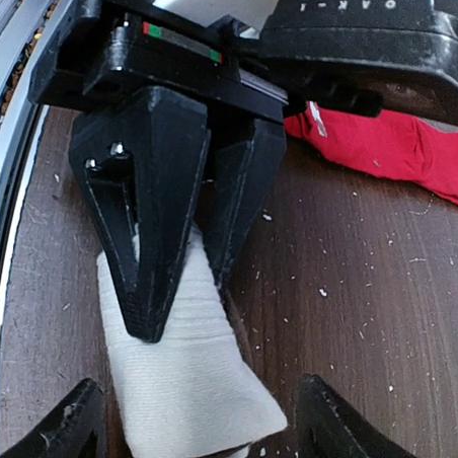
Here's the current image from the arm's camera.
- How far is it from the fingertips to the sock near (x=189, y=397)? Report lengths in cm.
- 0.6 centimeters
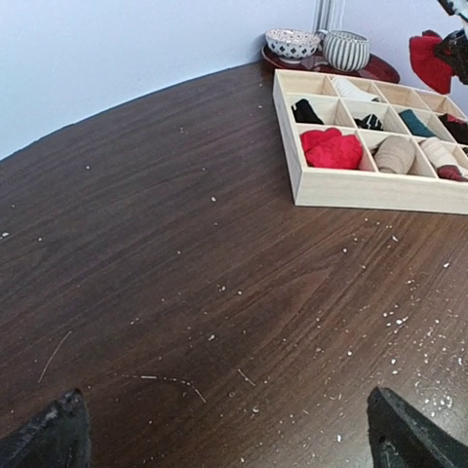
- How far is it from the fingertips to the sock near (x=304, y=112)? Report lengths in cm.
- 40.8 centimeters
